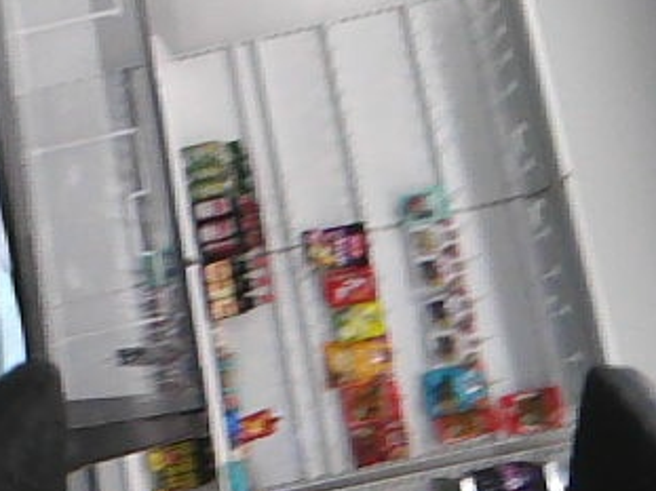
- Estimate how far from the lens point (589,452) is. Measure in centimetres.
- 11.5 cm
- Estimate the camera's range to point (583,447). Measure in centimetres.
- 11.7 cm
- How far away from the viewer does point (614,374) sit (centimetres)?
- 11.6 cm
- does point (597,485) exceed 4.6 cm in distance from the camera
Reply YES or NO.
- YES
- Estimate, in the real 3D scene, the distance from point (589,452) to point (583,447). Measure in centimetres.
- 0.2 cm
